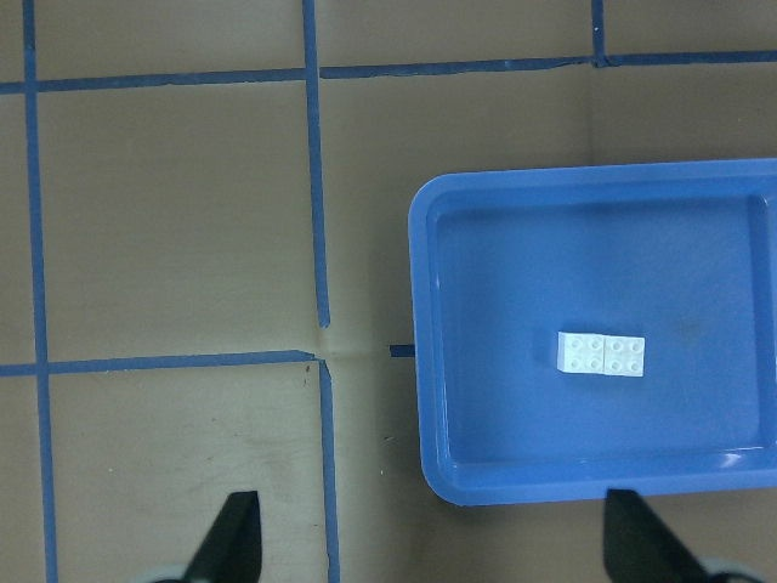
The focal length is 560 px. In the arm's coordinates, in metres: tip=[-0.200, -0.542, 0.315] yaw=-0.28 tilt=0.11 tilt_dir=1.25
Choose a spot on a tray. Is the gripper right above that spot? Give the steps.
Tray: at (419, 352)
Spot straight below the gripper: (405, 362)
Offset right in the image ≈ 0.010 m
Offset up in the image ≈ 0.011 m
Image right, in the arm's axes = (cos(yaw), sin(yaw)) = (cos(-0.28), sin(-0.28)) = (0.961, -0.276)
Image up, in the arm's axes = (-sin(yaw), cos(yaw)) = (0.276, 0.961)
Move = offset right * image right + offset up * image up = 0.010 * (0.961, -0.276) + 0.011 * (0.276, 0.961) = (0.013, 0.008) m
Target = tip + move = (-0.200, -0.542) + (0.013, 0.008) = (-0.187, -0.534) m
Distance to move = sqrt(0.013^2 + 0.008^2) = 0.015 m
Lined up (within 0.02 m)? 0.015 < 0.02, so yes
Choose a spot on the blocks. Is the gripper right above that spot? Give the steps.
Blocks: at (601, 352)
Spot straight below the gripper: (405, 362)
Offset right in the image ≈ 0.161 m
Offset up in the image ≈ 0.010 m
Image right, in the arm's axes = (cos(yaw), sin(yaw)) = (cos(-0.28), sin(-0.28)) = (0.961, -0.276)
Image up, in the arm's axes = (-sin(yaw), cos(yaw)) = (0.276, 0.961)
Move = offset right * image right + offset up * image up = 0.161 * (0.961, -0.276) + 0.010 * (0.276, 0.961) = (0.157, -0.035) m
Target = tip + move = (-0.200, -0.542) + (0.157, -0.035) = (-0.043, -0.577) m
Distance to move = sqrt(0.157^2 + (-0.035)^2) = 0.161 m
Lined up (within 0.02 m)? 0.161 >= 0.02, so no
